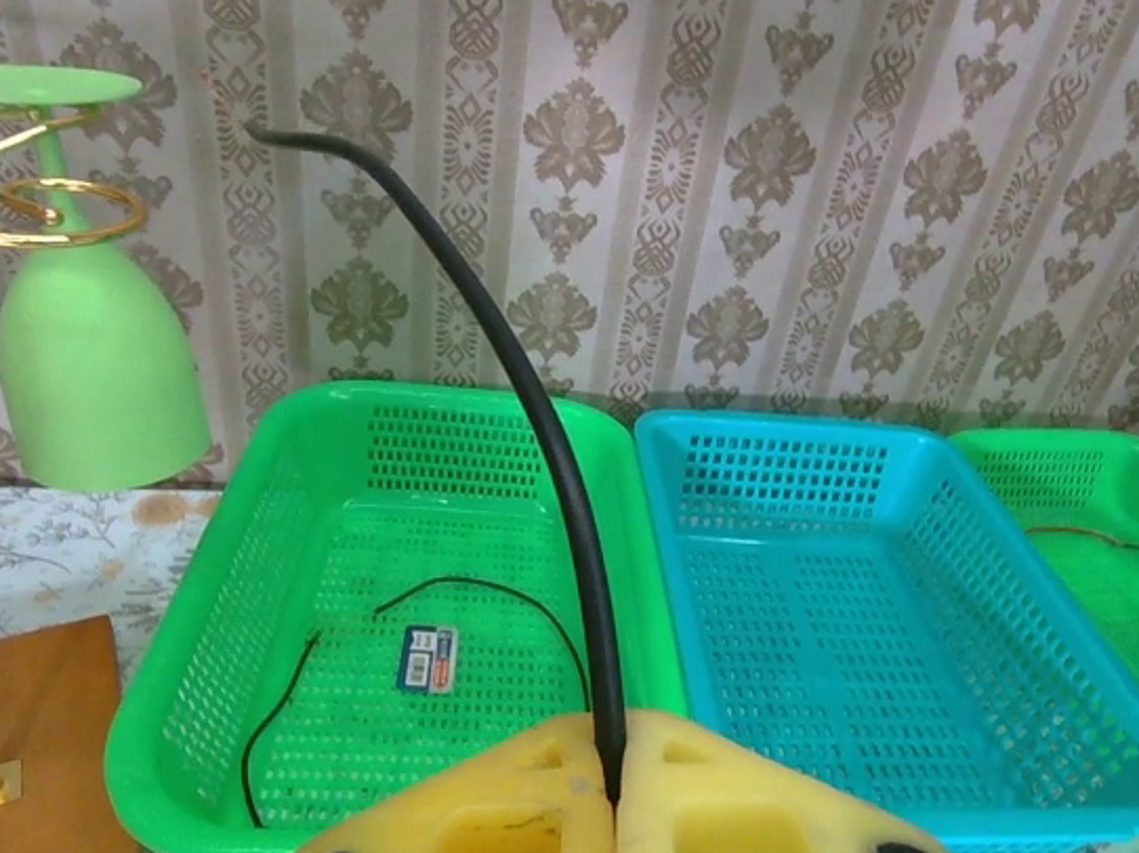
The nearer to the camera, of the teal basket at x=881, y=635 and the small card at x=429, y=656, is the small card.
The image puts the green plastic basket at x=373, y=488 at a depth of 64.7 centimetres.
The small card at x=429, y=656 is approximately 3.5 centimetres in width.
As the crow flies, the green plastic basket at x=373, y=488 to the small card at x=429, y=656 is 17.1 centimetres.
